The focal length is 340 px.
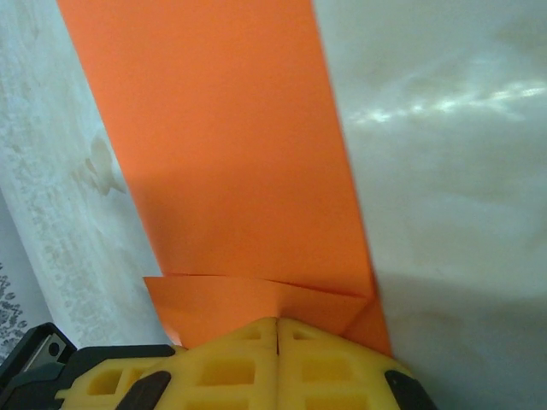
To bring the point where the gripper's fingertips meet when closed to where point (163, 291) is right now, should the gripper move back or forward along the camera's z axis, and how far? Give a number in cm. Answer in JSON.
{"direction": "forward", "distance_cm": 5.0}

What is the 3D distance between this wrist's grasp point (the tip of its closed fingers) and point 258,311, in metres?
0.009

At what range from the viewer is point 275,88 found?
0.224 feet

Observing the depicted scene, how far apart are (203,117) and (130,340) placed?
20.0 cm

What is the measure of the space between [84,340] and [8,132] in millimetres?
242

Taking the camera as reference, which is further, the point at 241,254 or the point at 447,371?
the point at 241,254

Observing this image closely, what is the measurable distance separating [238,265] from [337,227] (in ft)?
0.132

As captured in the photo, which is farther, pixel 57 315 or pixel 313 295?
pixel 57 315

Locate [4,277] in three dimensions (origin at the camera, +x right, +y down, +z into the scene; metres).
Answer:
(-0.475, 0.121, 0.588)

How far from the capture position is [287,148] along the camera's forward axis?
0.071 meters

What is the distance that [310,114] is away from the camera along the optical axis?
0.065 m

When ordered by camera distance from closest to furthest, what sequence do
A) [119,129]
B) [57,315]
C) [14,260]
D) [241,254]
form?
[241,254] < [119,129] < [57,315] < [14,260]

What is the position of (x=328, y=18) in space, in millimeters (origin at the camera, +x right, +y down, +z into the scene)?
(9, -32, 56)

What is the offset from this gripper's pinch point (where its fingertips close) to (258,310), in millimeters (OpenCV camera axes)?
(-5, -6, 5)

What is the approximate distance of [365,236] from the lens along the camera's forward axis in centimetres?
6.5

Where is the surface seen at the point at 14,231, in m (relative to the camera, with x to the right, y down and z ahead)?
(-0.461, 0.041, 0.590)

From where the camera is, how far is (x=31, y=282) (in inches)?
24.16

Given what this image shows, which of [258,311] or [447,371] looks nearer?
[447,371]

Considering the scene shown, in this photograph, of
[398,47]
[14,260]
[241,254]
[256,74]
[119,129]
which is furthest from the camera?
[14,260]

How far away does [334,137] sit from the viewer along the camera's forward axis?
0.206 ft

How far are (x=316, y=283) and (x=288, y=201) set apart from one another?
20 mm

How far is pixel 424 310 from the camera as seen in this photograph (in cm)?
6.1

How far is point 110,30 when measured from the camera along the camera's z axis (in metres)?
0.108

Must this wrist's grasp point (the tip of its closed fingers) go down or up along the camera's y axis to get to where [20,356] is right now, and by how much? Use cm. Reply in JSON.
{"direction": "down", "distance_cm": 2.8}

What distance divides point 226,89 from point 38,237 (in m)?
0.425

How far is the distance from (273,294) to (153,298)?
86mm

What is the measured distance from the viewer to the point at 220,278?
107 mm
